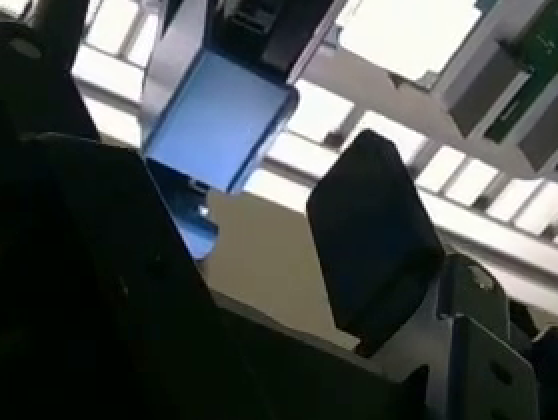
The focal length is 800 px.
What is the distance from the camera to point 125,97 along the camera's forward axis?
0.336m

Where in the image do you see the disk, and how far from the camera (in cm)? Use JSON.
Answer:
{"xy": [225, 125], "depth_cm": 15.3}

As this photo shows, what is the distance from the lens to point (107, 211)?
0.277 ft

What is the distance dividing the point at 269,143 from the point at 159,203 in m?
0.068

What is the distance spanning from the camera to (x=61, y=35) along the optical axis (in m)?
0.122

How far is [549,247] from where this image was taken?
15.80 inches

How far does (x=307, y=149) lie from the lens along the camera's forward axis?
0.359m

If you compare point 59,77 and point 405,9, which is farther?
point 405,9

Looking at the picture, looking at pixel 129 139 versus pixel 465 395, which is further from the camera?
pixel 129 139

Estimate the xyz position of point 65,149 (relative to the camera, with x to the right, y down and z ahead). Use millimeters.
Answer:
(-25, -7, 89)

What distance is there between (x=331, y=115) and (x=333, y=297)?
21.3cm

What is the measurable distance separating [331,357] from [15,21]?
0.217ft

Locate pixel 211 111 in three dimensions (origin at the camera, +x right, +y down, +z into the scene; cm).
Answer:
(-1.3, -1.9, 15.1)

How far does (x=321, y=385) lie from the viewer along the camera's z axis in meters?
0.092

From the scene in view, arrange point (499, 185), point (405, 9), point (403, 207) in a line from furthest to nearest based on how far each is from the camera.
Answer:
point (499, 185), point (405, 9), point (403, 207)

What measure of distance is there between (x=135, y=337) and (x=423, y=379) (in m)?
0.043

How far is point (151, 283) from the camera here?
79 millimetres

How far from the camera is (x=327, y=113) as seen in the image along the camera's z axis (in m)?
0.349
